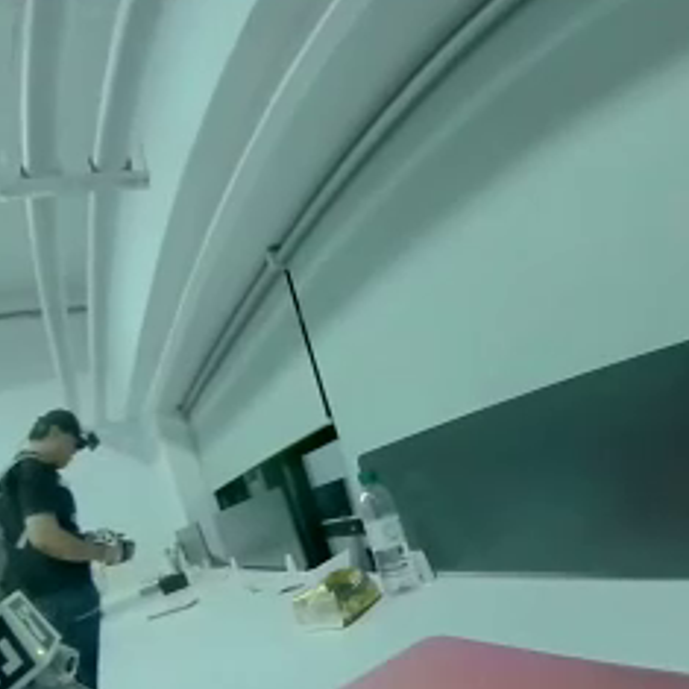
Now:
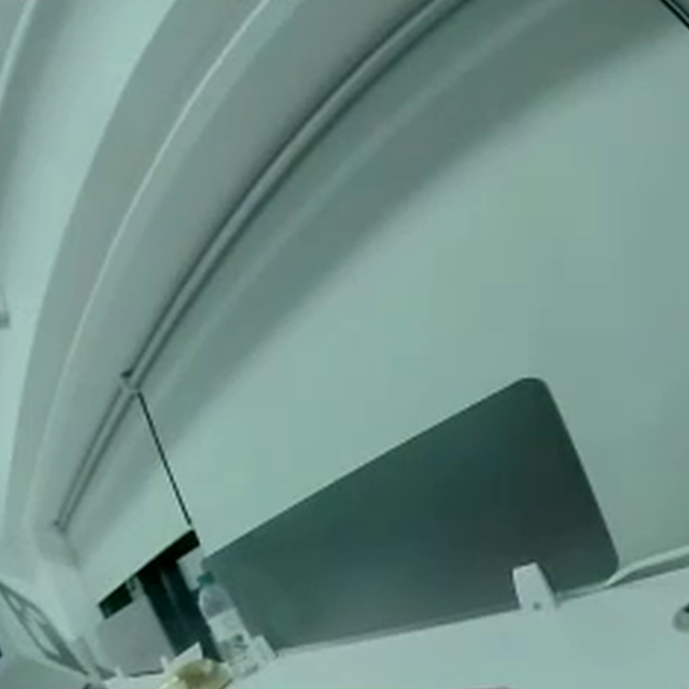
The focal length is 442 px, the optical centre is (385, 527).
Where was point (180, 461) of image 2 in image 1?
[326, 347]
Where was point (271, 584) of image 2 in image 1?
[437, 496]
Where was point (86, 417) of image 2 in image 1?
[223, 297]
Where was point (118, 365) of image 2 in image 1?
[266, 237]
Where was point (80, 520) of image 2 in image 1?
[206, 405]
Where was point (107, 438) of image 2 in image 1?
[244, 317]
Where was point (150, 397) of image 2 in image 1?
[299, 274]
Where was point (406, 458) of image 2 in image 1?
out of view
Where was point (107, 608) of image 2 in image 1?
[223, 499]
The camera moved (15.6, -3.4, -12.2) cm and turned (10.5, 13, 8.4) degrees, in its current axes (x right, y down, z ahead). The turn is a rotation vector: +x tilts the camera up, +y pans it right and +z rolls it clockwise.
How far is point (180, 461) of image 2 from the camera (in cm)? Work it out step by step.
Same point in image 1: (326, 347)
Lens distortion: too large to triangulate
Depth ≈ 141.4 cm
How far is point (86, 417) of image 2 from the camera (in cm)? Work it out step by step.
Same point in image 1: (223, 297)
Lens distortion: too large to triangulate
Depth ≈ 162.6 cm
